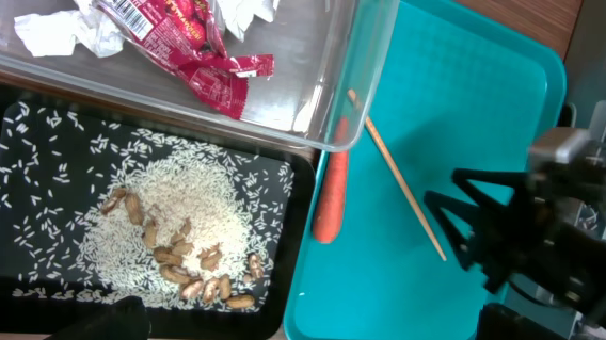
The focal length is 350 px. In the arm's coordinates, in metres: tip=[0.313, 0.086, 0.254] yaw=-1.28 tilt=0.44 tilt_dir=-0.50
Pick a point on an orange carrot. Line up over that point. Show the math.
Orange carrot: pixel (328, 222)
Spot straight below the gripper: (227, 188)
Gap right in the image ≈ 0.096 m
Gap up in the image ≈ -0.035 m
Image right, in the arm's axes = (cos(yaw), sin(yaw)) = (cos(-1.28), sin(-1.28)) = (0.287, -0.958)
Image up, in the arm's axes = (-sin(yaw), cos(yaw)) = (0.958, 0.287)
Move = gap right × image right + gap up × image up = 0.096 × (0.287, -0.958) + (-0.035) × (0.958, 0.287) = (-0.006, -0.102) m
Target = tip + move = (0.313, 0.086) + (-0.006, -0.102) = (0.307, -0.016) m
Distance to move = √((-0.006)² + (-0.102)²) = 0.102 m
Lined up before moving (within 0.02 m)? 0.102 ≥ 0.02, so no
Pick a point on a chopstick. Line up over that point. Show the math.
Chopstick: pixel (351, 92)
Spot straight below the gripper: (227, 188)
Gap right in the image ≈ 0.103 m
Gap up in the image ≈ 0.089 m
Image right, in the arm's axes = (cos(yaw), sin(yaw)) = (cos(-1.28), sin(-1.28)) = (0.287, -0.958)
Image up, in the arm's axes = (-sin(yaw), cos(yaw)) = (0.958, 0.287)
Move = gap right × image right + gap up × image up = 0.103 × (0.287, -0.958) + 0.089 × (0.958, 0.287) = (0.115, -0.073) m
Target = tip + move = (0.313, 0.086) + (0.115, -0.073) = (0.428, 0.013) m
Distance to move = √(0.115² + (-0.073)²) = 0.136 m
Lined up before moving (within 0.02 m)? 0.136 ≥ 0.02, so no
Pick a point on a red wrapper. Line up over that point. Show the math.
Red wrapper: pixel (171, 27)
Spot straight below the gripper: (227, 188)
Gap right in the image ≈ -0.043 m
Gap up in the image ≈ 0.134 m
Image right, in the arm's axes = (cos(yaw), sin(yaw)) = (cos(-1.28), sin(-1.28)) = (0.287, -0.958)
Image up, in the arm's axes = (-sin(yaw), cos(yaw)) = (0.958, 0.287)
Move = gap right × image right + gap up × image up = -0.043 × (0.287, -0.958) + 0.134 × (0.958, 0.287) = (0.116, 0.080) m
Target = tip + move = (0.313, 0.086) + (0.116, 0.080) = (0.429, 0.166) m
Distance to move = √(0.116² + 0.080²) = 0.141 m
Lined up before moving (within 0.02 m)? 0.141 ≥ 0.02, so no
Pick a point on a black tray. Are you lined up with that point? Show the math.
Black tray: pixel (3, 313)
Spot straight below the gripper: (227, 188)
Gap right in the image ≈ -0.188 m
Gap up in the image ≈ -0.099 m
Image right, in the arm's axes = (cos(yaw), sin(yaw)) = (cos(-1.28), sin(-1.28)) = (0.287, -0.958)
Image up, in the arm's axes = (-sin(yaw), cos(yaw)) = (0.958, 0.287)
Move = gap right × image right + gap up × image up = -0.188 × (0.287, -0.958) + (-0.099) × (0.958, 0.287) = (-0.149, 0.152) m
Target = tip + move = (0.313, 0.086) + (-0.149, 0.152) = (0.164, 0.238) m
Distance to move = √((-0.149)² + 0.152²) = 0.213 m
Lined up (within 0.02 m)? 0.213 ≥ 0.02, so no
